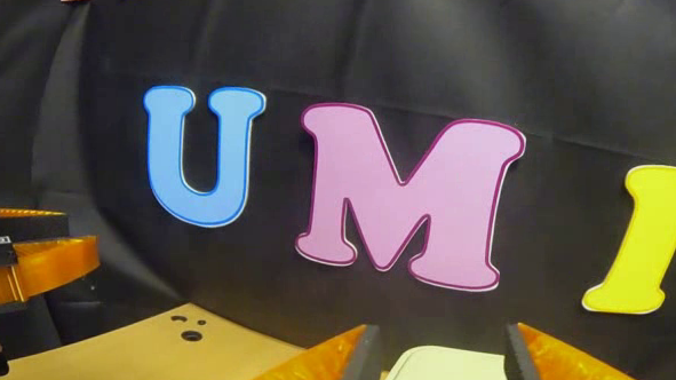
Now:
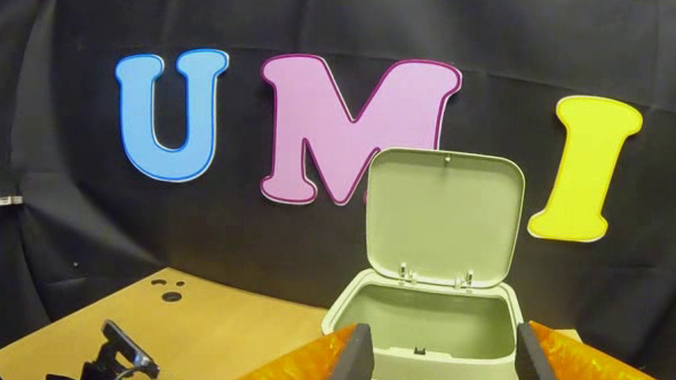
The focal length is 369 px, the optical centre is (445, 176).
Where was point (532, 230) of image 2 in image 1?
[587, 303]
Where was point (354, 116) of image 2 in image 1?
[402, 178]
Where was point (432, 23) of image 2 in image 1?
[492, 75]
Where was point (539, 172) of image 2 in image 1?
[601, 244]
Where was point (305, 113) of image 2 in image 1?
[348, 171]
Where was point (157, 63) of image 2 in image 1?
[188, 97]
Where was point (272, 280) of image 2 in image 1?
[302, 333]
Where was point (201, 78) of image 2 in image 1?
[235, 119]
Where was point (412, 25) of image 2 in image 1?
[469, 77]
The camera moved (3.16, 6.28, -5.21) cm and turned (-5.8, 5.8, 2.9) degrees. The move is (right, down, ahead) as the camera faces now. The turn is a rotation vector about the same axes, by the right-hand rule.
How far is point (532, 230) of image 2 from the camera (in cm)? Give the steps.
Same point in image 1: (587, 303)
Lens distortion: too large to triangulate
Depth by eye ≈ 63.9 cm
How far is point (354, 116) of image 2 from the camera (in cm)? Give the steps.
Same point in image 1: (402, 178)
Lens distortion: too large to triangulate
Depth by eye ≈ 58.4 cm
